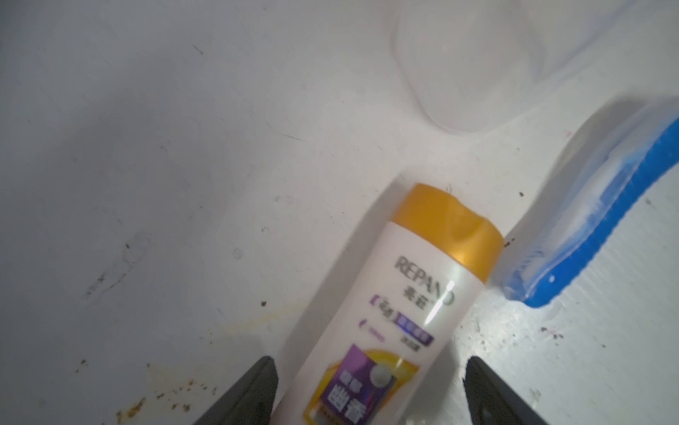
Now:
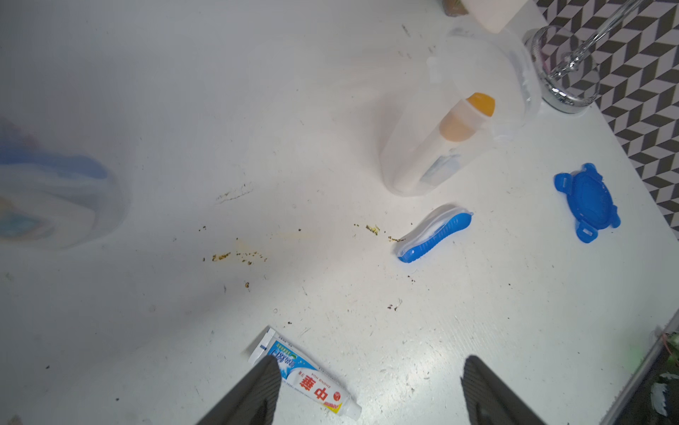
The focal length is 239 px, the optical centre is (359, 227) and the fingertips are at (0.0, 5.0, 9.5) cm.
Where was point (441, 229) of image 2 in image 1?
[621, 185]
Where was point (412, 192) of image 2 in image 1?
[502, 112]
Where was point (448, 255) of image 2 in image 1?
[641, 239]
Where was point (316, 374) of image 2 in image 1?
out of view
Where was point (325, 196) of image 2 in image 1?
[295, 201]
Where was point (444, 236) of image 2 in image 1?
[634, 198]
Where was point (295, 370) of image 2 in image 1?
out of view
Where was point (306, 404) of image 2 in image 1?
out of view
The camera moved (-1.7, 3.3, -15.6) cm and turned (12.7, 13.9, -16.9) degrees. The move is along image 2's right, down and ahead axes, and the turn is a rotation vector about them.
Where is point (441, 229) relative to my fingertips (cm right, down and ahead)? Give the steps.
Same point in image 1: (621, 185)
Lens distortion: small
With the camera's turn undone = (621, 185) rotated by (-12.7, -13.9, 16.9) degrees = (516, 297)
Shift in x = 516 - 441 = 75 px
Pixels from centre = 516 - 359 = 157 px
Depth = (focal length × move right - pixels from centre × move ahead) / shift = (239 × (-1.7) - 157 × (-15.6)) / 75 = (-406.3 - (-2449.2)) / 75 = 2042.9 / 75 = 27.2 cm
Right of the camera ≈ 9.2 cm
Down from the camera ≈ 0.1 cm
Offset = (right, down, depth) - fingertips = (9.2, 0.1, 27.2) - (0.0, 5.0, 9.5) = (9.2, -4.9, 17.7) cm
Between the fingers? no
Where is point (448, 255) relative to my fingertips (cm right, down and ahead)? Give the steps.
Same point in image 1: (641, 239)
Lens distortion: small
With the camera's turn undone = (641, 239) rotated by (-12.7, -13.9, 16.9) degrees = (525, 348)
Shift in y = 348 - 255 = 93 px
Pixels from centre = 348 - 227 = 121 px
Depth = (focal length × move down - pixels from centre × move ahead) / shift = (239 × 3.3 - 121 × (-15.6)) / 93 = (788.7 - (-1887.6)) / 93 = 2676.3 / 93 = 28.8 cm
Right of the camera ≈ 10.6 cm
Down from the camera ≈ 3.0 cm
Offset = (right, down, depth) - fingertips = (10.6, 3.0, 28.8) - (0.0, 5.0, 9.5) = (10.6, -2.0, 19.3) cm
Between the fingers? no
